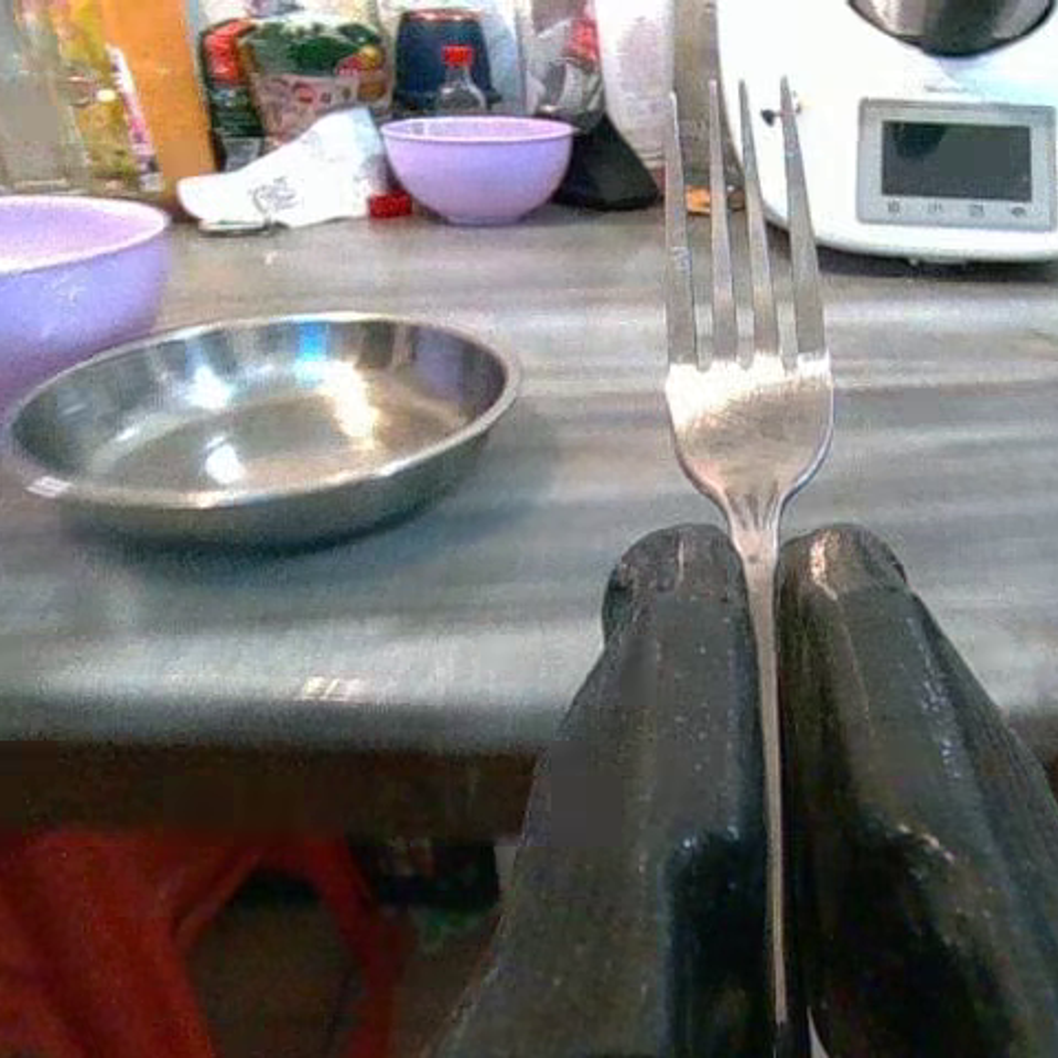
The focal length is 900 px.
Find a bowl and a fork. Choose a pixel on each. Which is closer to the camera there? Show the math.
Bowl: at (477, 170), depth ≈ 62.7 cm
Fork: at (748, 402), depth ≈ 12.3 cm
Compare the depths: 12.3 < 62.7
Closer to the camera: fork
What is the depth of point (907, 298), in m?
0.52
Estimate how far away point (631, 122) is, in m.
0.74
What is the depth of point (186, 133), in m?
0.64
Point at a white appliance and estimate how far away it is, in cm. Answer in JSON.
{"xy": [1026, 148], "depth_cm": 54.8}
